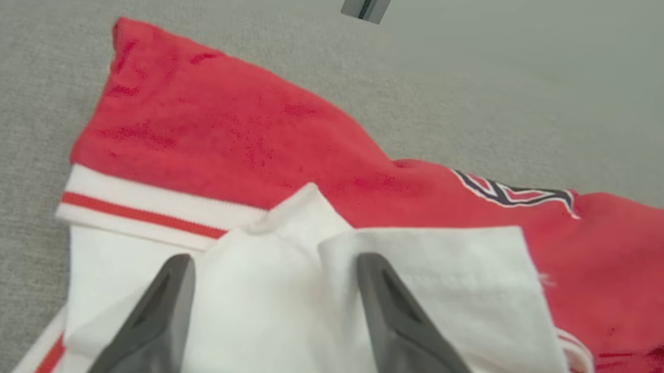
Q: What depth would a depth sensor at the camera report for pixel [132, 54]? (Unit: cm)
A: The camera is 12.9 cm from pixel [132, 54].
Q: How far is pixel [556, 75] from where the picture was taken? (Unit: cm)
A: It's 77.1 cm away.
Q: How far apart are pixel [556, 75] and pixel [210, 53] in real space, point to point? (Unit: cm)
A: Best guess: 76.8 cm.
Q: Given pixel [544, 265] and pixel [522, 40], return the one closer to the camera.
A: Pixel [544, 265] is closer to the camera.
